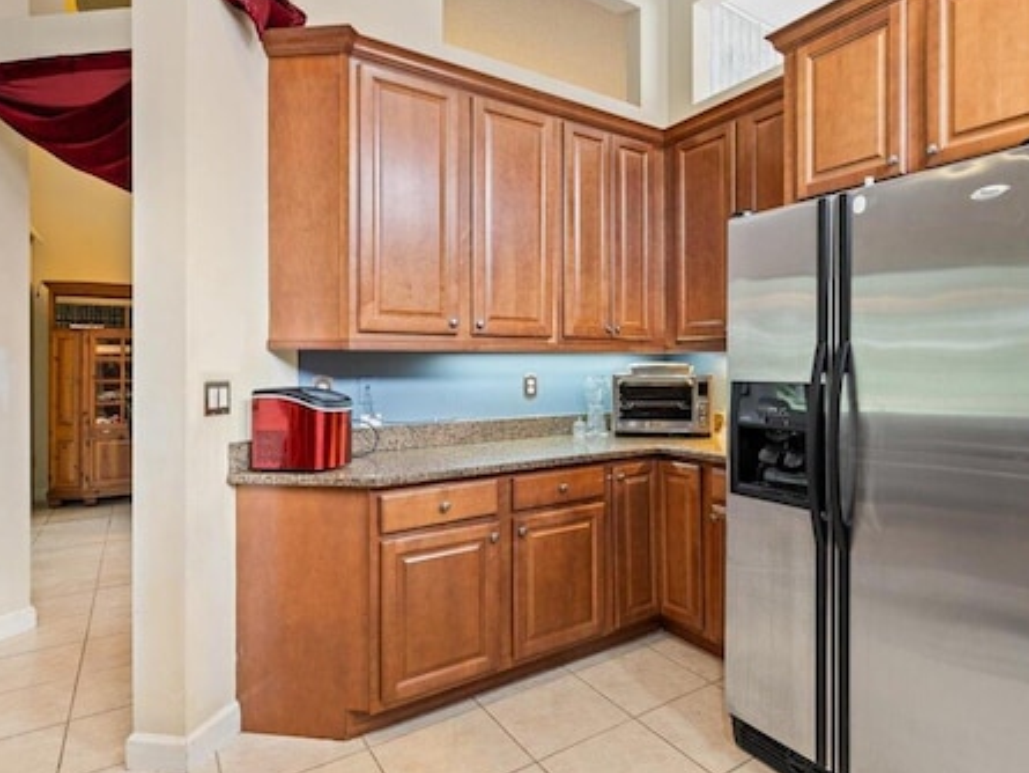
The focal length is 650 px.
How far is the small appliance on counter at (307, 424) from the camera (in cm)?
222.1
